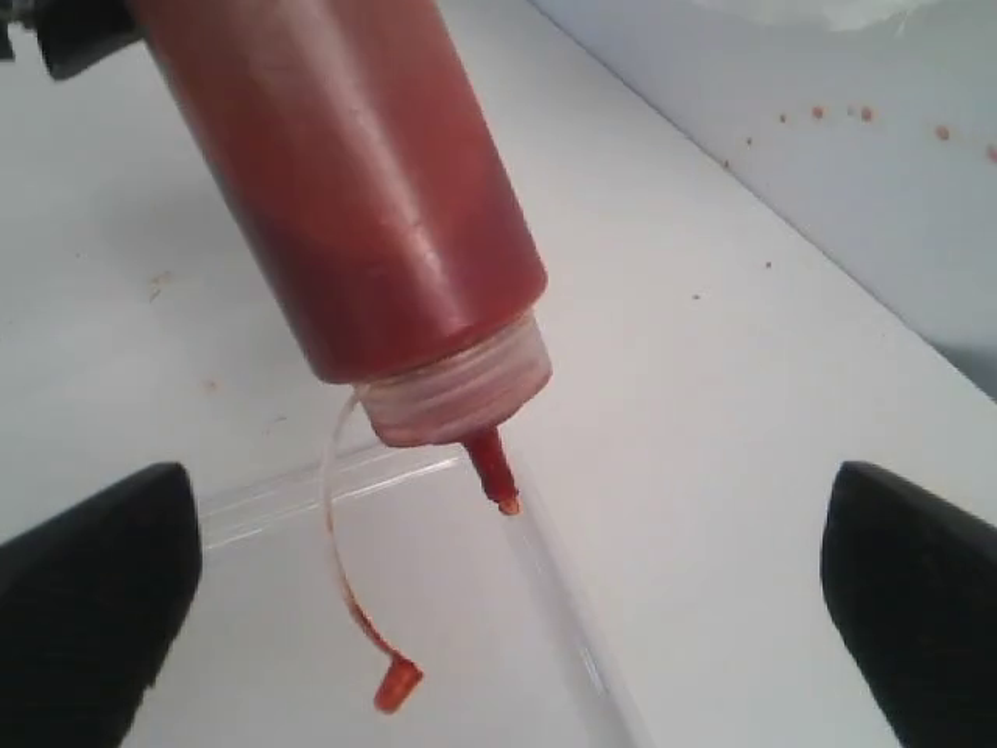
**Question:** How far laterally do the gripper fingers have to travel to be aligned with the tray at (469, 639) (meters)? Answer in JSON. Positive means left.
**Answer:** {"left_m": 0.011}

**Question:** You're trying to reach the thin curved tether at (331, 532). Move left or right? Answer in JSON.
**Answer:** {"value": "left"}

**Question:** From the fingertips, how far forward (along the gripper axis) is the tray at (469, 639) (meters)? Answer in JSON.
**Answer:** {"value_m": 0.150}

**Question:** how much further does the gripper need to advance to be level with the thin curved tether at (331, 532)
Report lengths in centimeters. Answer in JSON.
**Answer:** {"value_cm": 18.3}

